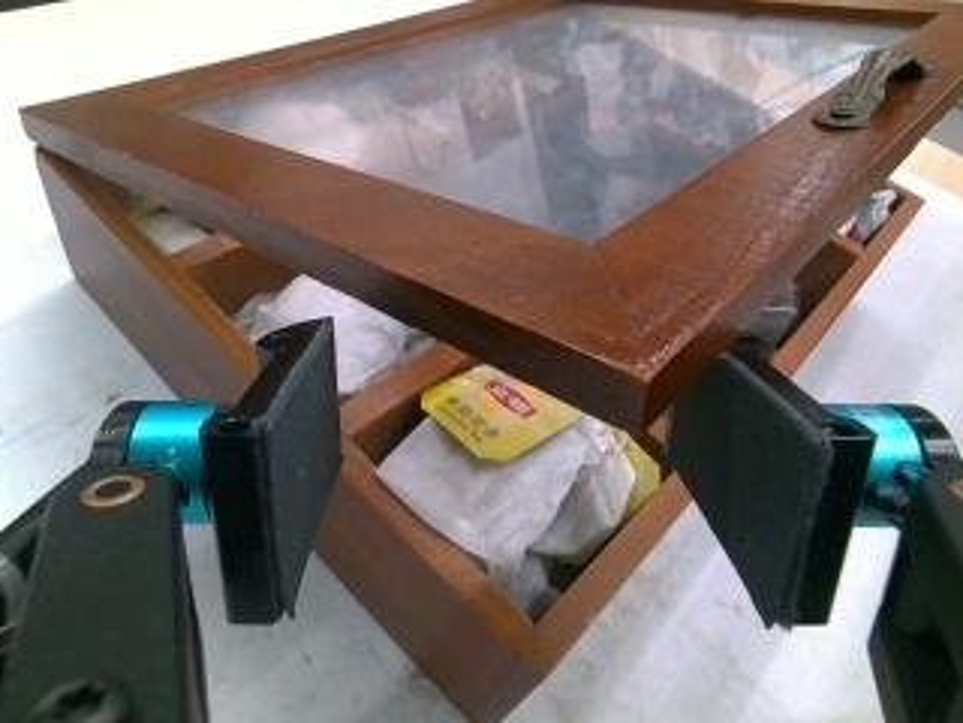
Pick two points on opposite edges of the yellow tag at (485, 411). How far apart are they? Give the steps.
Real size ≈ 2.8 cm
Edge pixels: (434, 386), (539, 438)
Size in the image = √((539 - 434)² + (438 - 386)²) = 117 px
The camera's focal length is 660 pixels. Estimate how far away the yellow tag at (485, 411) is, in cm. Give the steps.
Depth = focal length × real size / size in the image = 660 × 2.8 / 117 = 15.8 cm
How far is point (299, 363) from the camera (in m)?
0.09
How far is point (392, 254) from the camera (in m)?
0.09
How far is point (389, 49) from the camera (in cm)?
23.9
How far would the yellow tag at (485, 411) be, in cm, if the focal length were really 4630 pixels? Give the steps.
Depth = focal length × real size / size in the image = 4630 × 2.8 / 117 = 110.8 cm
